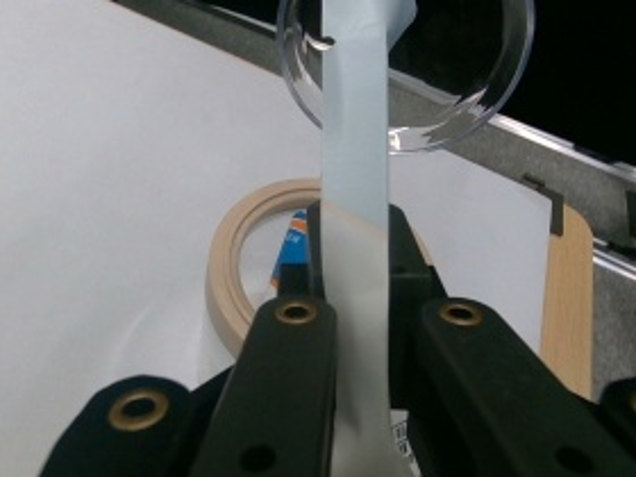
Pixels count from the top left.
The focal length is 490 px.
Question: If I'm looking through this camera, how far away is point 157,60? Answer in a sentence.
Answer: The depth of point 157,60 is 34.5 cm.

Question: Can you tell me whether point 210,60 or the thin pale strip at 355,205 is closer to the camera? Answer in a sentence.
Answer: From the camera's viewpoint, the closer of point 210,60 and the thin pale strip at 355,205 is the thin pale strip at 355,205.

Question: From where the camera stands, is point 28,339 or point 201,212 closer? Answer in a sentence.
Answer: Comparing point 28,339 and point 201,212, the smaller distance from the camera belongs to point 28,339.

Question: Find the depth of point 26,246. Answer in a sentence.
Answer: In camera coordinates, point 26,246 has a depth of 24.3 cm.

